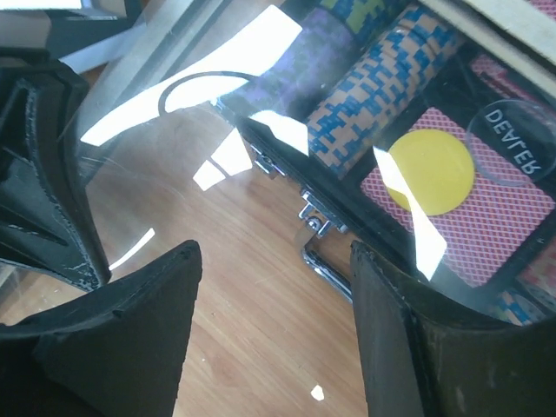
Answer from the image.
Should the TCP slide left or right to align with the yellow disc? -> Right
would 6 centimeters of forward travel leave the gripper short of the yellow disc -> Yes
